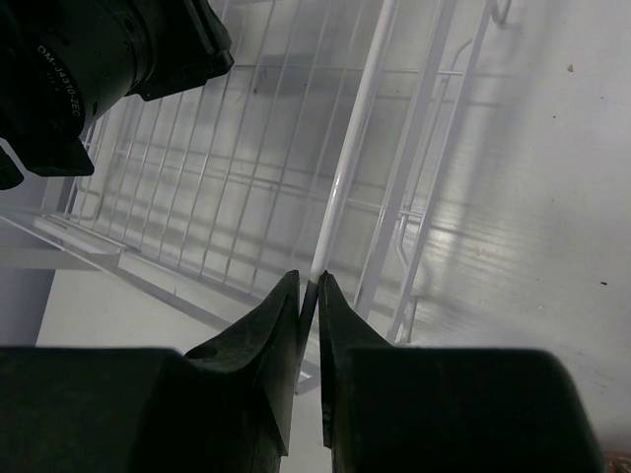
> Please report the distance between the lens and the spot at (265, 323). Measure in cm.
9.5 cm
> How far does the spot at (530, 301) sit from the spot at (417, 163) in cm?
11.3 cm
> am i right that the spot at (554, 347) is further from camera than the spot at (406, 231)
no
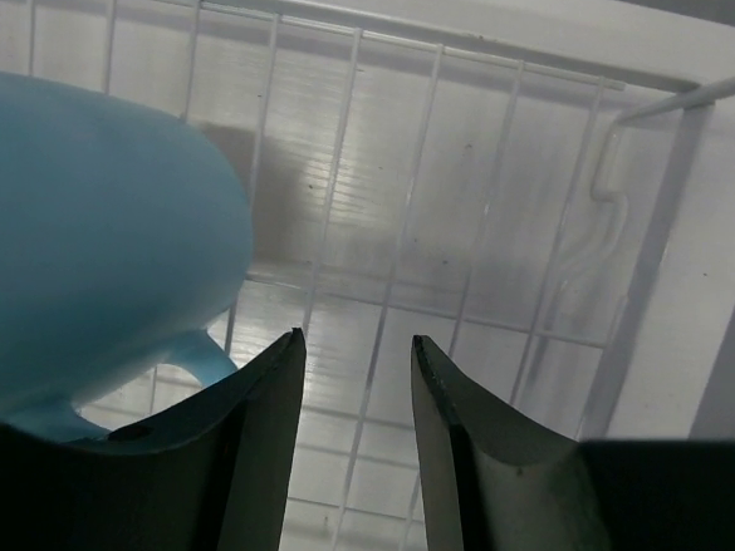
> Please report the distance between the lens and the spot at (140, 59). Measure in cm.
20.3 cm
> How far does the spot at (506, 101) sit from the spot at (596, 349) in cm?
11.4 cm
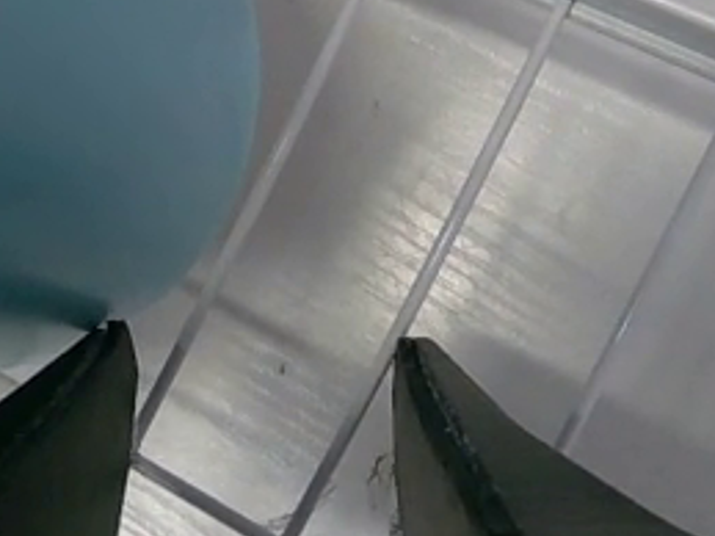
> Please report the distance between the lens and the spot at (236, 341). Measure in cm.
20.3 cm
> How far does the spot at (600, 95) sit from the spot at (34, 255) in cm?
11.2 cm
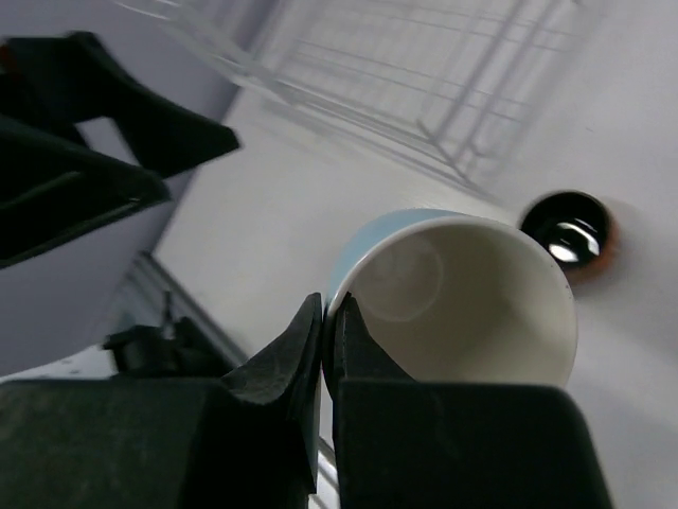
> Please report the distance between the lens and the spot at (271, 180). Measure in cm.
59.8 cm
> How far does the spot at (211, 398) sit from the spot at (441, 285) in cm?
18.7 cm
